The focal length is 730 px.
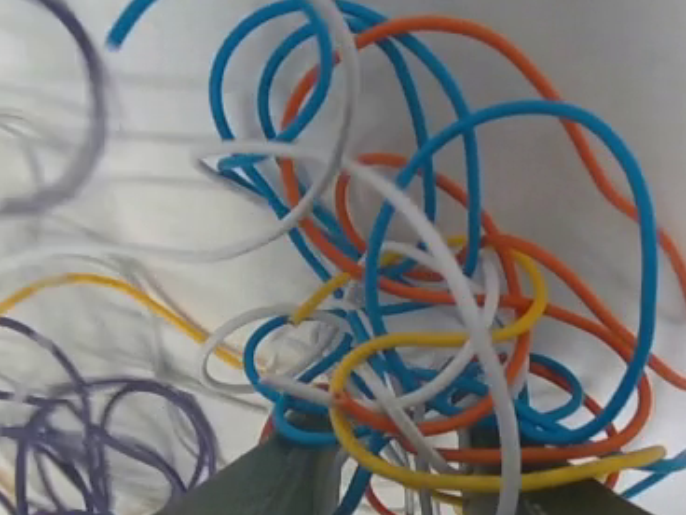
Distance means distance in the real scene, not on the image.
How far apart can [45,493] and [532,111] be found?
18.6cm

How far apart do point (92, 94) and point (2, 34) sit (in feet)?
0.063

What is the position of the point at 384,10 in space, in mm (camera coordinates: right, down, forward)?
(7, -41, 124)

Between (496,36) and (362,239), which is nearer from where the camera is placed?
(496,36)

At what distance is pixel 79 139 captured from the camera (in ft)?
0.503

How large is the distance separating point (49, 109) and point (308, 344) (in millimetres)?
72

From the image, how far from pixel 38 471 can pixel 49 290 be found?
0.071 m

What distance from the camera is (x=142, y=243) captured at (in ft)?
0.536

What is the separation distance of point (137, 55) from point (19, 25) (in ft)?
0.078

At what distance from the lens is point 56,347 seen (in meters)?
0.187

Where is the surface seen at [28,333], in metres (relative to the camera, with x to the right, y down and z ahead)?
(-0.078, 0.019, 0.187)

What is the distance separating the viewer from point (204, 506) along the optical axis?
0.281 feet

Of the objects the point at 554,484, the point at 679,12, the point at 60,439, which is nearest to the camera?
the point at 554,484

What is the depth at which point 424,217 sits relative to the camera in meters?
0.127

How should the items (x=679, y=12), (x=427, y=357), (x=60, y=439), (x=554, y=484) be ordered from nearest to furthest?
1. (x=554, y=484)
2. (x=679, y=12)
3. (x=427, y=357)
4. (x=60, y=439)

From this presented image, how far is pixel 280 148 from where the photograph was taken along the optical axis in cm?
13.9

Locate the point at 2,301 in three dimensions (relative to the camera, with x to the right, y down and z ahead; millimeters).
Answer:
(-83, 11, 183)

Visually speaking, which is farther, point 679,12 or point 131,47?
point 131,47

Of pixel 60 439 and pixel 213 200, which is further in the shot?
pixel 60 439

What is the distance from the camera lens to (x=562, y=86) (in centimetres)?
12.1

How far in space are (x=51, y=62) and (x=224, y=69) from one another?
3.6cm

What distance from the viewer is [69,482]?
21.6cm

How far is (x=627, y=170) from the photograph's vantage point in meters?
0.121
